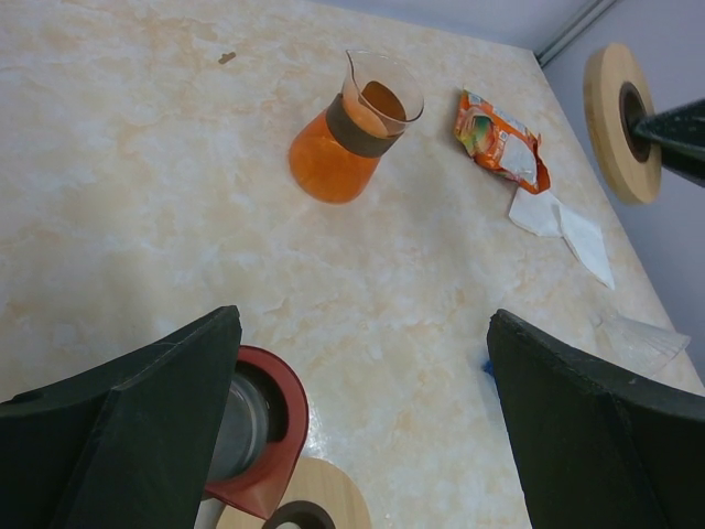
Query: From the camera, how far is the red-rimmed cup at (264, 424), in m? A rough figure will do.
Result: approx. 0.28 m
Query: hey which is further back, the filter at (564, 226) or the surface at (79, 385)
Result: the filter at (564, 226)
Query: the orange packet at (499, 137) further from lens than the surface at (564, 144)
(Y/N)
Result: N
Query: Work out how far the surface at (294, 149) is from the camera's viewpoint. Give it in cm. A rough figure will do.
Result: approx. 44 cm
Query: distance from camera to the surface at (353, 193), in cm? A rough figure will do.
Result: approx. 44 cm
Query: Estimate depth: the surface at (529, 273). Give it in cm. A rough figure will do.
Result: approx. 57 cm
